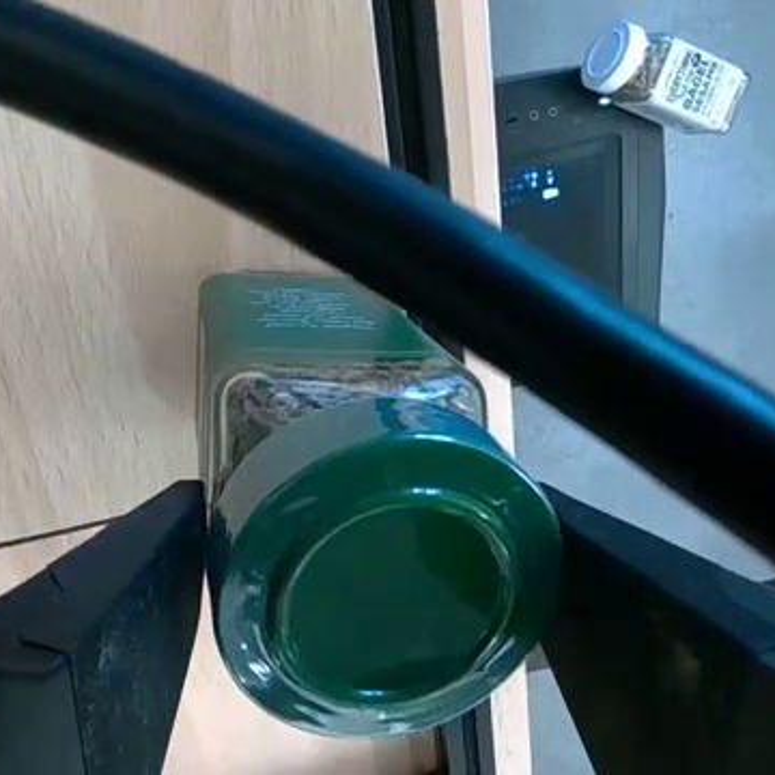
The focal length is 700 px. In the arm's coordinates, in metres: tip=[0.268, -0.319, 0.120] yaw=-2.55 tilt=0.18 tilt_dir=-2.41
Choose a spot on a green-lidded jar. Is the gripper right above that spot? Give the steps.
Green-lidded jar: pixel (375, 565)
Going straight down, the gripper lands at: (359, 509)
Gap right in the picture ≈ -0.005 m (measured in the arm's xy plane; from this camera angle, the point appears right of the landing spot)
Gap up in the picture ≈ 0.006 m (measured in the arm's xy plane; from this camera angle, the point appears below the landing spot)
Picture right, in the arm's axes = (cos(yaw), sin(yaw)) = (cos(-2.55), sin(-2.55)) = (-0.830, -0.558)
Picture up, in the arm's axes = (-sin(yaw), cos(yaw)) = (0.558, -0.830)
Move = gap right · picture right + gap up · picture up = -0.005 · (-0.830, -0.558) + 0.006 · (0.558, -0.830) = (0.007, -0.002) m
Target = tip + move = (0.268, -0.319) + (0.007, -0.002) = (0.275, -0.321) m
Length of the move = √(0.007² + (-0.002)²) = 0.007 m
Lined up (within 0.02 m)? 0.007 < 0.02, so yes
